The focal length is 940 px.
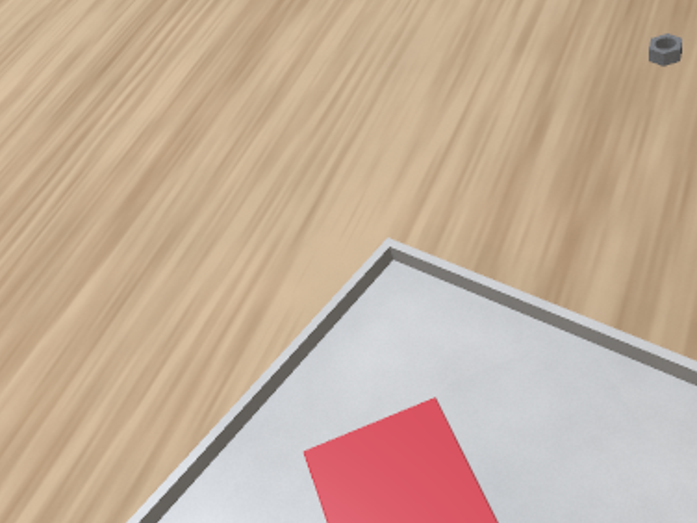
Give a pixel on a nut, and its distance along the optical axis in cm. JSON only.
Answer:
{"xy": [666, 49], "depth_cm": 40.6}

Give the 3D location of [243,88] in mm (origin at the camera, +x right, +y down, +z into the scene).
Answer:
(-52, -86, 463)

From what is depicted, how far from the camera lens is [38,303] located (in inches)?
15.24

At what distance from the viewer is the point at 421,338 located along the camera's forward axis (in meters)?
0.324

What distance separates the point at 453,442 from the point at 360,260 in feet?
0.383

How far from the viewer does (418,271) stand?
0.346 m

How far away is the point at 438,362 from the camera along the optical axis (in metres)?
0.315

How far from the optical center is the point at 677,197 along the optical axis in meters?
0.346

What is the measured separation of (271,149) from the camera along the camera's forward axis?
423 millimetres

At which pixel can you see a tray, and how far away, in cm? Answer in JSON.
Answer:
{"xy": [527, 420], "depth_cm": 29.2}

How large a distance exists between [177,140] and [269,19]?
10.1 centimetres

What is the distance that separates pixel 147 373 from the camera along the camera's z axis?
346mm

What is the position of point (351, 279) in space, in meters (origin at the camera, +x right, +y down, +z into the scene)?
(0.001, 0.006, 0.341)

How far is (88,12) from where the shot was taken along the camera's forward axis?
55.8cm

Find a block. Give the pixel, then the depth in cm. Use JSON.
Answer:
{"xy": [408, 505], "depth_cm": 24.9}
